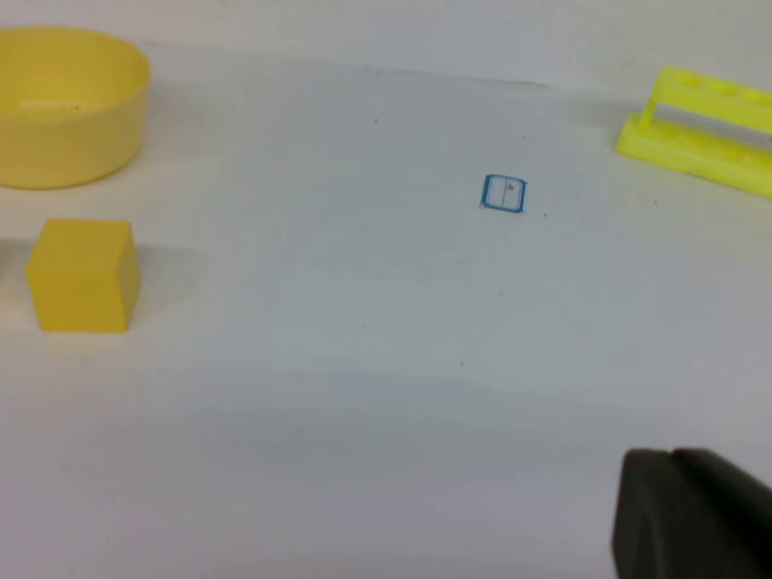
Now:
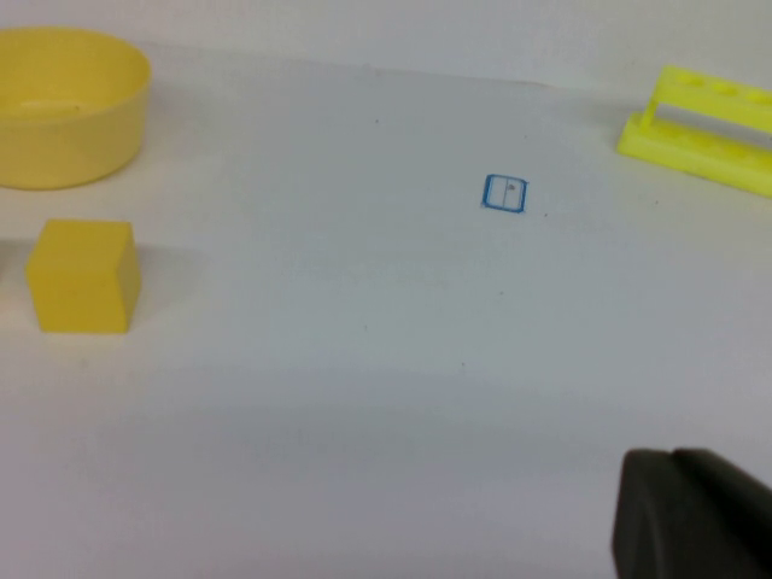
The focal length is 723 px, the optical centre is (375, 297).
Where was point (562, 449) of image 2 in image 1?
[560, 448]
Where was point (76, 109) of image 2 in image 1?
[76, 108]
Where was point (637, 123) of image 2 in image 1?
[636, 123]
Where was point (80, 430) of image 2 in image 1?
[79, 428]
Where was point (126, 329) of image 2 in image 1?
[125, 328]
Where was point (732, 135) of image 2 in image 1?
[731, 135]
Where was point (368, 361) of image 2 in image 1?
[367, 360]
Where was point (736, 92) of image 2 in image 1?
[735, 92]
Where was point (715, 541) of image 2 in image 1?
on the gripper
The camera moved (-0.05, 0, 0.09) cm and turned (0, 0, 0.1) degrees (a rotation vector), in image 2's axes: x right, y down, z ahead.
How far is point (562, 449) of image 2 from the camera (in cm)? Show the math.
Same point in image 1: (560, 448)
Lens distortion: small
Without the rotation = (560, 448) rotated by (0, 0, -0.1) degrees = (560, 448)
Parallax in x = 560 - 562 = -2 px, too small to triangulate
Depth ≈ 30.8 cm
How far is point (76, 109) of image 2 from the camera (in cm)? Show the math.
Same point in image 1: (76, 108)
Lens distortion: small
Without the rotation = (76, 108) rotated by (0, 0, -0.1) degrees = (76, 109)
Parallax in x = 76 - 76 = 0 px, too small to triangulate
Depth ≈ 46.6 cm
